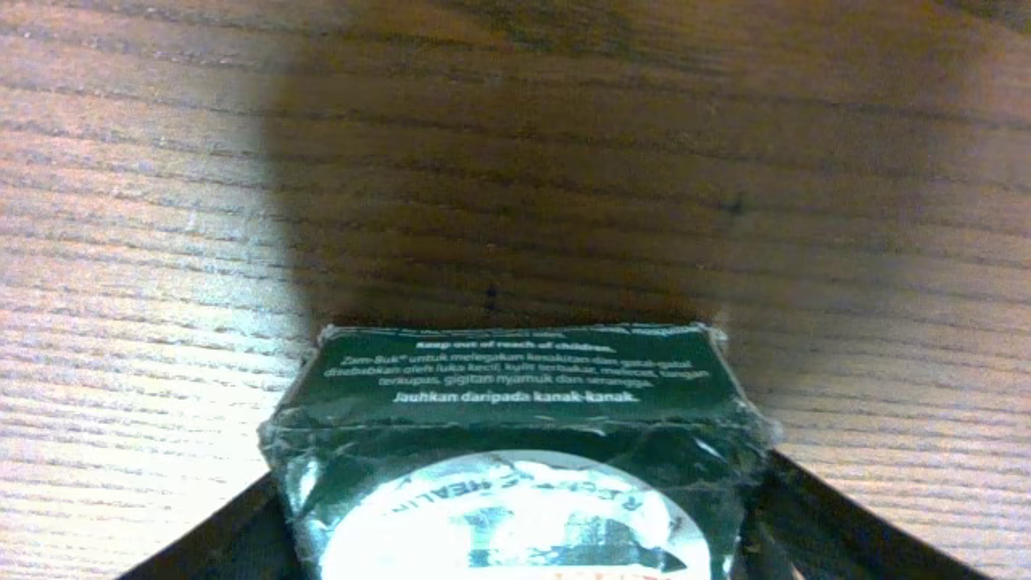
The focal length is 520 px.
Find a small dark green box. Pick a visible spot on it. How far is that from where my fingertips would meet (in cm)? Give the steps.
Where the fingertips would meet: at (509, 480), depth ≈ 9.5 cm
Small dark green box: at (511, 435), depth ≈ 6.2 cm
Forward = object depth - fingertip depth = 6.2 - 9.5 = -3.3 cm
Right of the fingertips ≈ 0.0 cm
Down from the fingertips ≈ -1.7 cm
Total distance = sqrt(forward^2 + right^2 + down^2) = sqrt((-3.3)^2 + 0.0^2 + (-1.7)^2) = 3.7 cm
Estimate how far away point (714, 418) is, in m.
0.06
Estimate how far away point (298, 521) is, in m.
0.07
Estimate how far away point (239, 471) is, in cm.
9.8
